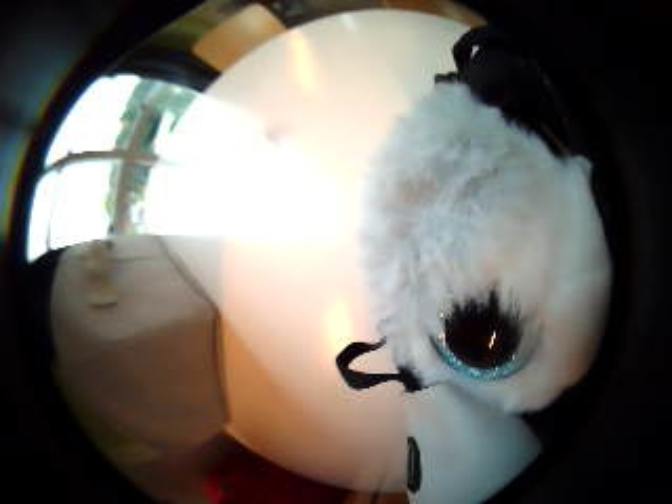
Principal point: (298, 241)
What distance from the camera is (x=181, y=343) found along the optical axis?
0.094 metres

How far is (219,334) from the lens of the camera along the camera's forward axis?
12.7 cm
